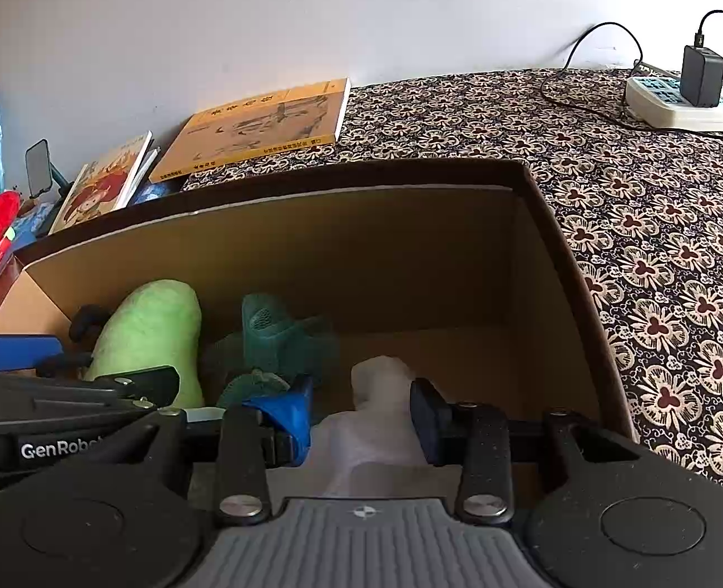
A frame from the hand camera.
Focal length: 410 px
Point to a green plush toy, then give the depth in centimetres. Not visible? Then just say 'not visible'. 149,327, 20.0 cm
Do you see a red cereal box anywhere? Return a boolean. false
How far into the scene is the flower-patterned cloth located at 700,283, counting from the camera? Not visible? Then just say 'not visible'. 21.9 cm
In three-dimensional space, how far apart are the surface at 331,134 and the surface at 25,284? 33.1 cm
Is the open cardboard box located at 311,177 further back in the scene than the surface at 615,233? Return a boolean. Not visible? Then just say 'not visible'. false
